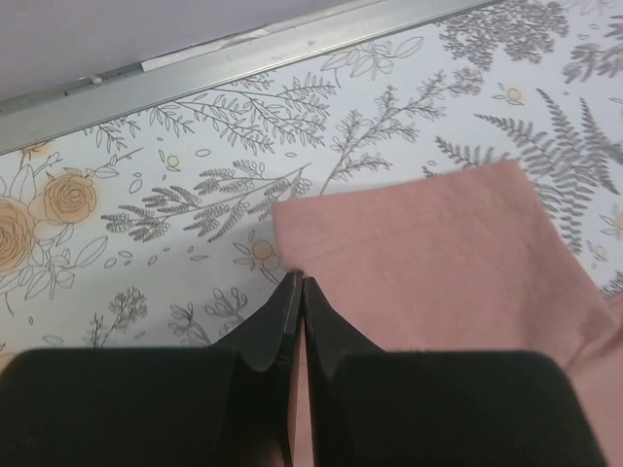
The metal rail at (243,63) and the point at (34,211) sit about 14cm from each other.
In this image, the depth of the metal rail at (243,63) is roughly 22cm.
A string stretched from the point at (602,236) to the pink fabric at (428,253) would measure 11cm.
